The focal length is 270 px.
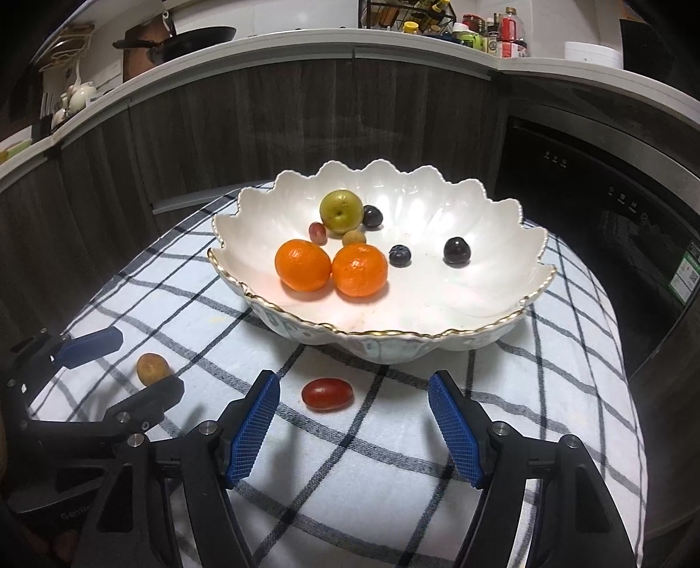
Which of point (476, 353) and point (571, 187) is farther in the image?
point (571, 187)

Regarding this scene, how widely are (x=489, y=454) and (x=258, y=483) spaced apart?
0.382 feet

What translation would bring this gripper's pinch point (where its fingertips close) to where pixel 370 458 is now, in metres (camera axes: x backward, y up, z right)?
(0.000, -0.049, 0.008)

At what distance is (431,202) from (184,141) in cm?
62.4

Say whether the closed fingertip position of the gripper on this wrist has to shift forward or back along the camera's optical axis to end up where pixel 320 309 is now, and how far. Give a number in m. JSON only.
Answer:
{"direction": "forward", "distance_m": 0.077}

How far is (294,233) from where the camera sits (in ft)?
0.92

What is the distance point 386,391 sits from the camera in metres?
0.16

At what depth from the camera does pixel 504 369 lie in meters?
0.17

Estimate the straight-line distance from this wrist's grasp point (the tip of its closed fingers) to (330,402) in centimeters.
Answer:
3.1

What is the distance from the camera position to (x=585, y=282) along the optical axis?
24.2cm

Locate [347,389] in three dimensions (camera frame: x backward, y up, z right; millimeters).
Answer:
(-151, -51, -4)

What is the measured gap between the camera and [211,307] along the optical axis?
21.5 centimetres

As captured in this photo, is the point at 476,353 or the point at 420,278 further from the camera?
the point at 420,278

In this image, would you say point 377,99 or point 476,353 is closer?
point 476,353

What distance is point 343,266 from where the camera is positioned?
20.1 cm

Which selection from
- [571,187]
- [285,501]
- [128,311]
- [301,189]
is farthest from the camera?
[571,187]

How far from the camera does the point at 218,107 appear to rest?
0.46 m

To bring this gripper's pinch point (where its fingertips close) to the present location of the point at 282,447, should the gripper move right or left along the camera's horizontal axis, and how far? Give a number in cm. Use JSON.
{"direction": "left", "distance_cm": 4.2}

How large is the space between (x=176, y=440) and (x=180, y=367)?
12.1 cm

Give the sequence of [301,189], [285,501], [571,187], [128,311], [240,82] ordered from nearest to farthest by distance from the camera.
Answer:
[285,501]
[128,311]
[301,189]
[571,187]
[240,82]

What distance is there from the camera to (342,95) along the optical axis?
1.609ft

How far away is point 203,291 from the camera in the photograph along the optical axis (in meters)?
0.23

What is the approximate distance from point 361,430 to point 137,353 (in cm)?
19.2

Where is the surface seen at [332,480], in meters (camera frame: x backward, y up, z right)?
(-0.119, -0.094, -0.012)

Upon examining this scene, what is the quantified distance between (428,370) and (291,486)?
114 mm

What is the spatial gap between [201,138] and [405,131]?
0.51 meters

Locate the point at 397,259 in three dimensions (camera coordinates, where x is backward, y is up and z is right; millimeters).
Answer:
(-244, 38, 39)
